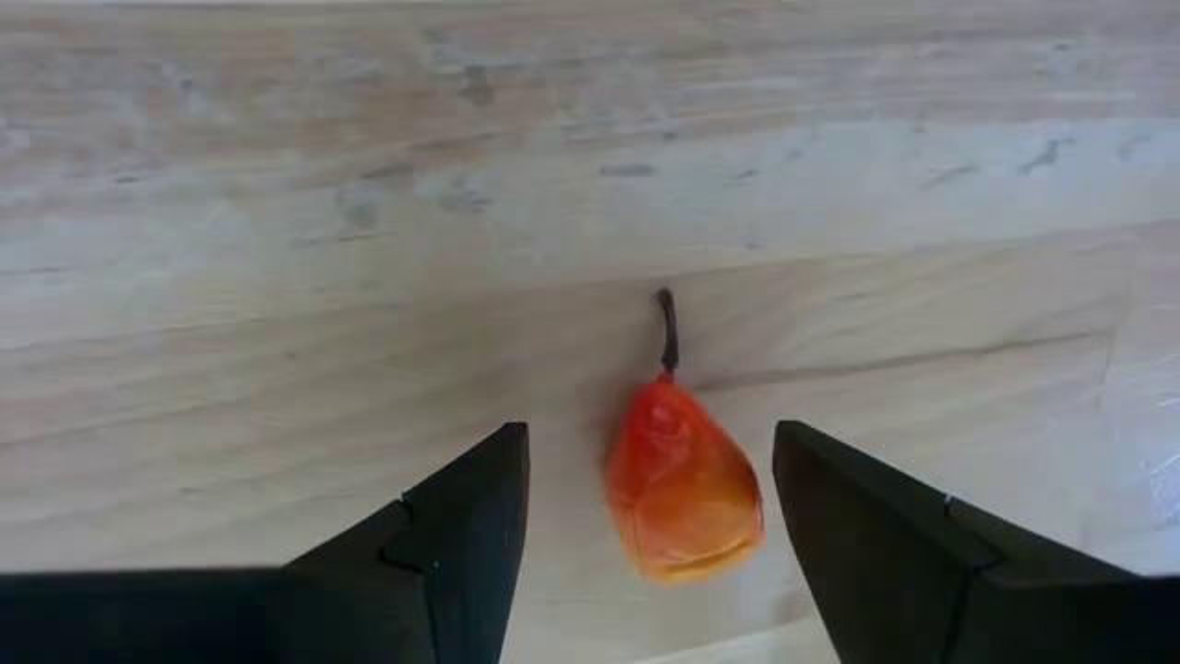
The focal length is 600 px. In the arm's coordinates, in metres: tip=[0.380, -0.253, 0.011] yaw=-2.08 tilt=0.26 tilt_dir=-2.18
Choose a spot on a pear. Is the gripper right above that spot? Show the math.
Pear: pixel (681, 493)
Spot straight below the gripper: (629, 410)
Gap right in the picture ≈ 0.005 m
Gap up in the picture ≈ -0.010 m
Picture right, in the arm's axes = (cos(yaw), sin(yaw)) = (cos(-2.08), sin(-2.08)) = (-0.487, -0.873)
Picture up, in the arm's axes = (-sin(yaw), cos(yaw)) = (0.873, -0.487)
Move = gap right × picture right + gap up × picture up = 0.005 × (-0.487, -0.873) + (-0.010) × (0.873, -0.487) = (-0.011, 0.001) m
Target = tip + move = (0.380, -0.253) + (-0.011, 0.001) = (0.369, -0.252) m
Distance to move = √((-0.011)² + 0.001²) = 0.011 m
Lined up (within 0.02 m)? 0.011 < 0.02, so yes
